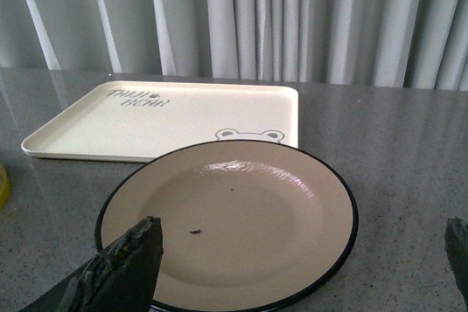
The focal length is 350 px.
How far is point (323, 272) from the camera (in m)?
0.249
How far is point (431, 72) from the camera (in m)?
0.686
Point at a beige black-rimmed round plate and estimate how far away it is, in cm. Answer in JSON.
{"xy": [259, 217], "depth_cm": 34.3}
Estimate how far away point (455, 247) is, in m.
0.095
